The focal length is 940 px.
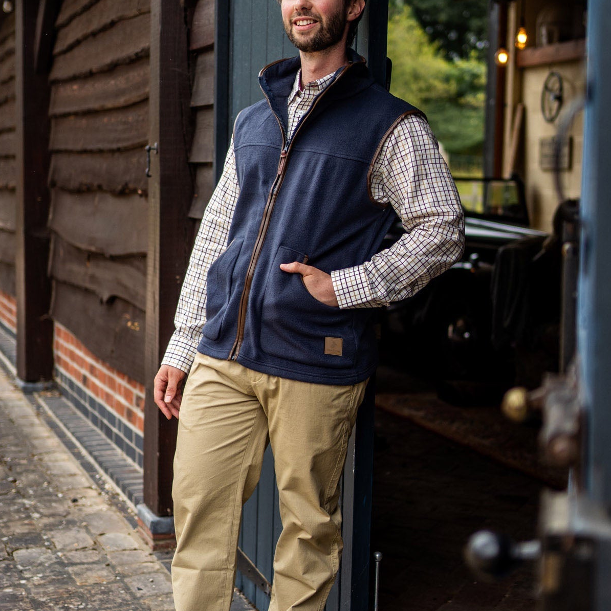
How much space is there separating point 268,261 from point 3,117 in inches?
269

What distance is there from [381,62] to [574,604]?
1.90 meters

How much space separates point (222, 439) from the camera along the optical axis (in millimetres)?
2512

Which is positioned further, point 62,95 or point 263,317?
point 62,95

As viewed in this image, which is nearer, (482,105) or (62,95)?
(62,95)

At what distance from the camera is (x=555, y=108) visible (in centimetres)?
1068

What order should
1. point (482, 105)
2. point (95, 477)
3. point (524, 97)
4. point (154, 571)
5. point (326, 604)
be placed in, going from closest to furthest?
1. point (326, 604)
2. point (154, 571)
3. point (95, 477)
4. point (524, 97)
5. point (482, 105)

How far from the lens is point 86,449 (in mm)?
5465

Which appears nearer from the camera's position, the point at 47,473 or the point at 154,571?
the point at 154,571

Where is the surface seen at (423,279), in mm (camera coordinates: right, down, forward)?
(299, -67, 2368)

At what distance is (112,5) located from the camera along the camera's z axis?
5143mm

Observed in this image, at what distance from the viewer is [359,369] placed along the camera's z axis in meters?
2.46

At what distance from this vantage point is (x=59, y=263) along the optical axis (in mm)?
6614

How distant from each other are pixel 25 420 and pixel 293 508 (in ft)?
13.5

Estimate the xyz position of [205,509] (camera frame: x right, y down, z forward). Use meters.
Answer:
(-0.27, 0.55, 2.53)

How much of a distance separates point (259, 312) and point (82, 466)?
311 centimetres

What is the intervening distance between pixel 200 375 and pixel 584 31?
882 centimetres

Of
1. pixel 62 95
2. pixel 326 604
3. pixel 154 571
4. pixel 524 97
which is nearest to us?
pixel 326 604

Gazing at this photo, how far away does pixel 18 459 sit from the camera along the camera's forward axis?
17.5 feet

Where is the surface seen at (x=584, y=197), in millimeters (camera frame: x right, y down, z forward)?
(458, -178, 1526)

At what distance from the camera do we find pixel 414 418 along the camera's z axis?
6295 millimetres

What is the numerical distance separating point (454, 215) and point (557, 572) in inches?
57.7

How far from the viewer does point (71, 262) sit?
6285 mm
